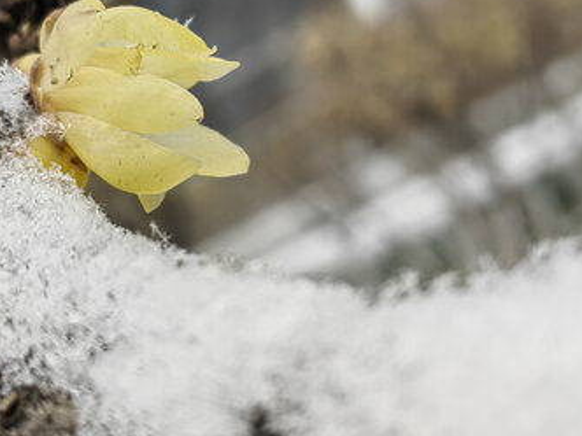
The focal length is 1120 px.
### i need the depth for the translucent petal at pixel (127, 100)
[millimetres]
110 mm

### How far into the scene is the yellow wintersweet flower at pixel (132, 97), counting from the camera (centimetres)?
11.0 cm

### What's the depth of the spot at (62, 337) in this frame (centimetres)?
9.6 cm

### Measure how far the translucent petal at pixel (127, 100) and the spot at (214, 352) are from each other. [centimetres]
2.9 cm

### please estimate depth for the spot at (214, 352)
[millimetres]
93 mm

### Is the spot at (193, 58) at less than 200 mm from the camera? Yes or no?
Yes

